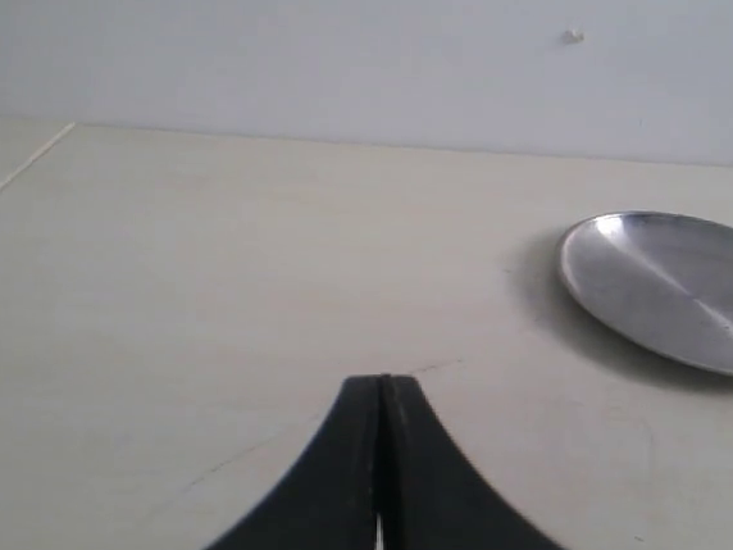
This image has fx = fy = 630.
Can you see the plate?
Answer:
yep
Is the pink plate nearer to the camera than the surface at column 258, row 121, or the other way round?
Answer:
not in the image
